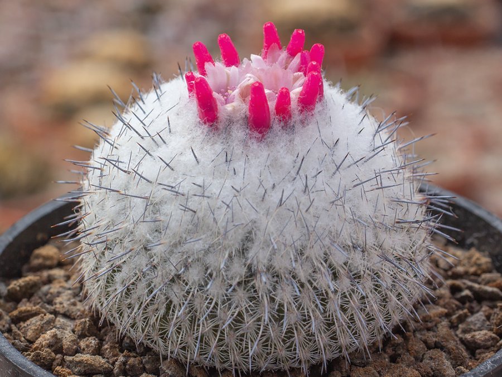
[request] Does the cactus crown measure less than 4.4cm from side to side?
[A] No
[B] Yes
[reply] A
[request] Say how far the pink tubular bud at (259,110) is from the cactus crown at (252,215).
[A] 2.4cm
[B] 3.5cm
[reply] A
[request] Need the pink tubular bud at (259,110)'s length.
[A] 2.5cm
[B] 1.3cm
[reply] B
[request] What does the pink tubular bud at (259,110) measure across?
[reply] 0.5cm
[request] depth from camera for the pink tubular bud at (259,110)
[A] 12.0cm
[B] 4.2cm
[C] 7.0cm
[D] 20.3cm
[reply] D
